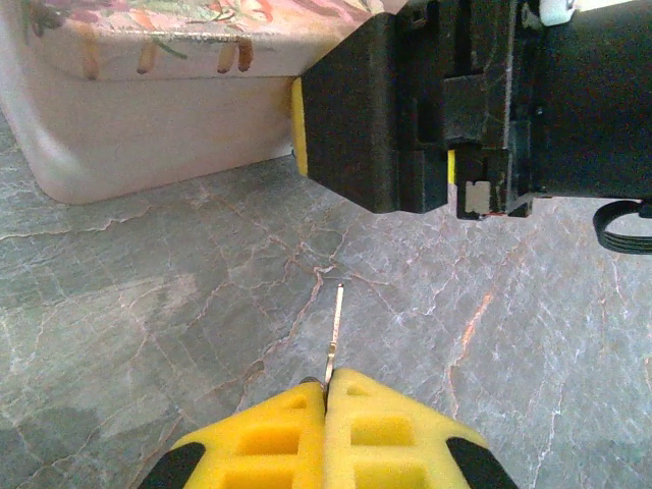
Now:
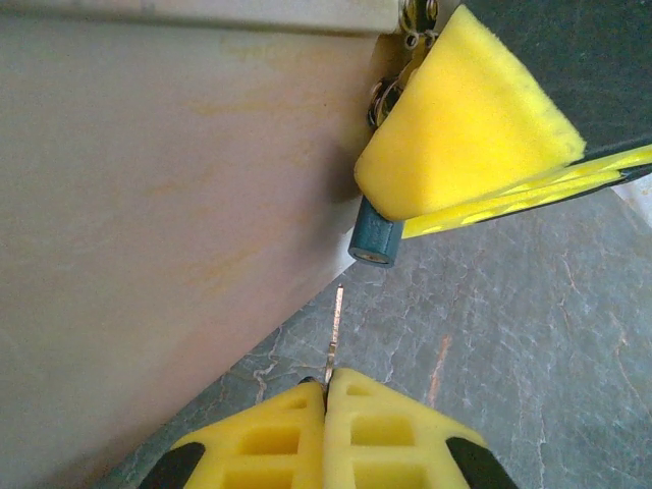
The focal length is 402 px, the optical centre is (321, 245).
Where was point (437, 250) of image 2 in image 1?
[495, 217]
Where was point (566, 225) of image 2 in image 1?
[623, 233]
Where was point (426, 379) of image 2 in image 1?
[463, 324]
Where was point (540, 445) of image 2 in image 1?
[554, 415]
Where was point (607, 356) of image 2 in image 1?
[636, 361]
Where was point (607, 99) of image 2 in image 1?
out of view
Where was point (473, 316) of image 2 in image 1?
[516, 284]
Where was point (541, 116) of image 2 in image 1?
out of view
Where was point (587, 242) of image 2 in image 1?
[640, 255]
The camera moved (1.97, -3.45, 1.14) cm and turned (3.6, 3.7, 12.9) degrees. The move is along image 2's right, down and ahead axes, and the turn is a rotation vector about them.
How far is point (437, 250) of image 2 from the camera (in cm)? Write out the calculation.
In image 1: (495, 217)
Lens distortion: small
Without the rotation = (495, 217) rotated by (-3.6, -3.7, -12.9) degrees = (457, 208)
Shift in y = 208 - 250 = -42 px
Pixels from centre = 208 - 245 = -37 px
Depth = (focal length · move down - pixels from centre · move ahead) / shift = (402 · (-3.45) - (-37) · 1.14) / (-42) = (-1386.9 - (-42.18)) / (-42) = -1344.72 / (-42) = 32.0 cm
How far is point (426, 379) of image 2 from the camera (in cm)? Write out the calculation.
In image 1: (463, 324)
Lens distortion: small
Without the rotation = (463, 324) rotated by (-3.6, -3.7, -12.9) degrees = (453, 318)
Shift in y = 318 - 379 = -61 px
Pixels from centre = 318 - 245 = 73 px
Depth = (focal length · move down - pixels from centre · move ahead) / shift = (402 · (-3.45) - 73 · 1.14) / (-61) = (-1386.9 - 83.22) / (-61) = -1470.12 / (-61) = 24.1 cm
